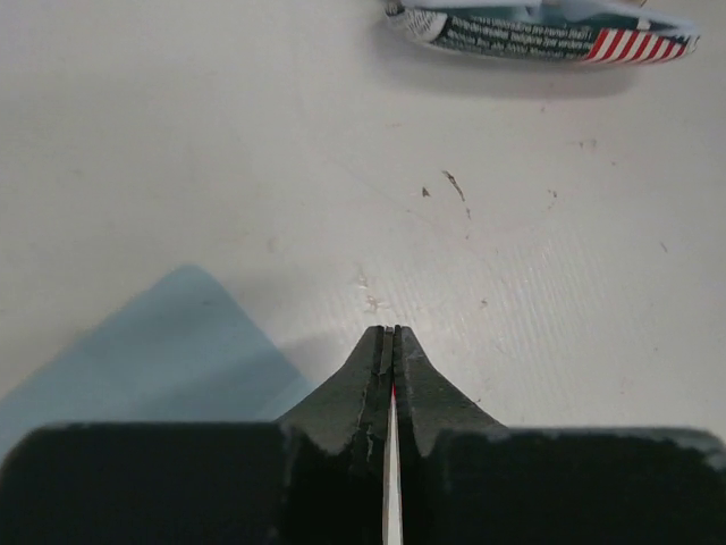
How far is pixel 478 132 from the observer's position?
0.250 meters

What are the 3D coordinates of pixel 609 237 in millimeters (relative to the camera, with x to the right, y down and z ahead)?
(133, -19, 255)

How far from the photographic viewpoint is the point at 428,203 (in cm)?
23.7

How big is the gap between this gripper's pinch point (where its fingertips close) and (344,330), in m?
0.071

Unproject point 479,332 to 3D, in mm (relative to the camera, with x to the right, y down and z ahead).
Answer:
(55, 28, 230)

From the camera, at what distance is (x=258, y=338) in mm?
209

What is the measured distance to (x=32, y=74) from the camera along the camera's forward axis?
210 mm

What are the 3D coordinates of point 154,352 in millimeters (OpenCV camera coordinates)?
(-82, 32, 200)

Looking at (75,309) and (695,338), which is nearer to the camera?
(75,309)

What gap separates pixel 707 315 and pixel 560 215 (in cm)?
10.3

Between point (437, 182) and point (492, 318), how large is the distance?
0.234 feet

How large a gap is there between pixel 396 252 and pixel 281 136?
0.243ft

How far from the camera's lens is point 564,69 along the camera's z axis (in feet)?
0.882

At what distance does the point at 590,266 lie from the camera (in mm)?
249

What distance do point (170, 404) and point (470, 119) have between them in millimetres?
191

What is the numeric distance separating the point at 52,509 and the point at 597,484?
0.111 ft

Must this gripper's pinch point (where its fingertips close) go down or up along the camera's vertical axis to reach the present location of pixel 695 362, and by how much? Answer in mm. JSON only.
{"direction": "down", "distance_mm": 29}

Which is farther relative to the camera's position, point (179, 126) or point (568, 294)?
point (568, 294)

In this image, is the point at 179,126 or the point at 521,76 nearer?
the point at 179,126

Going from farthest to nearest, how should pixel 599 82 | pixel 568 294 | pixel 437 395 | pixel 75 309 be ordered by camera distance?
pixel 599 82, pixel 568 294, pixel 75 309, pixel 437 395

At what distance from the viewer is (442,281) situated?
23.1 cm

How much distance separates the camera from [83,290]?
200 millimetres

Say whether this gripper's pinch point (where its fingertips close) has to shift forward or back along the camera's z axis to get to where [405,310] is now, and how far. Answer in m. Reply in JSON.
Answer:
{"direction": "forward", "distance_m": 0.076}

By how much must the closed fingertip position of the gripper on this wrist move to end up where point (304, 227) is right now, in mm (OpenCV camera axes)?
(-35, -39, 73)

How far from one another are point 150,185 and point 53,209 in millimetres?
37

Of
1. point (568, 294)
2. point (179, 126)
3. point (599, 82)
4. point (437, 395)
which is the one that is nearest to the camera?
point (437, 395)

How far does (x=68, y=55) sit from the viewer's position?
0.702 feet
